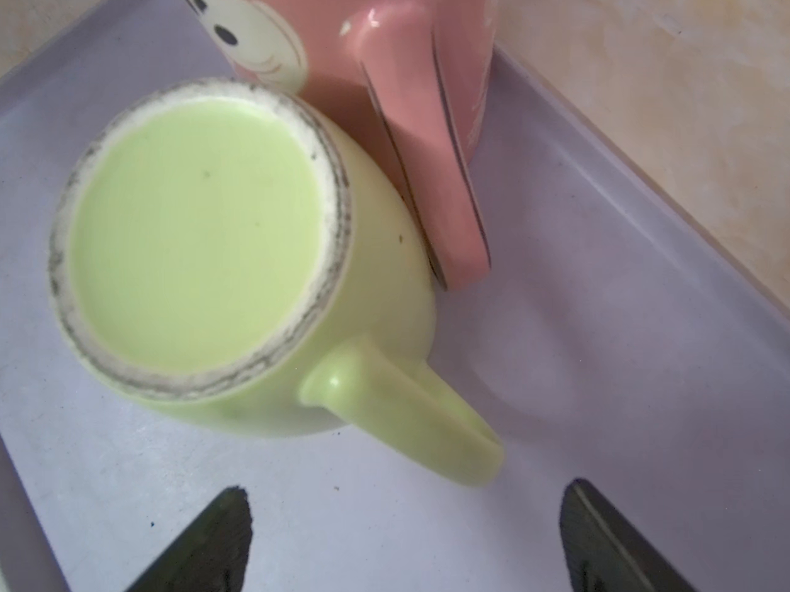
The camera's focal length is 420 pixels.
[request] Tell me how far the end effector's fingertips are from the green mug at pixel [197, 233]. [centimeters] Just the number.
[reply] 7.1
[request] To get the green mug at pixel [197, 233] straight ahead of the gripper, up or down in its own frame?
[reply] up
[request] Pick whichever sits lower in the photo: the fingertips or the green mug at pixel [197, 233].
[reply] the fingertips
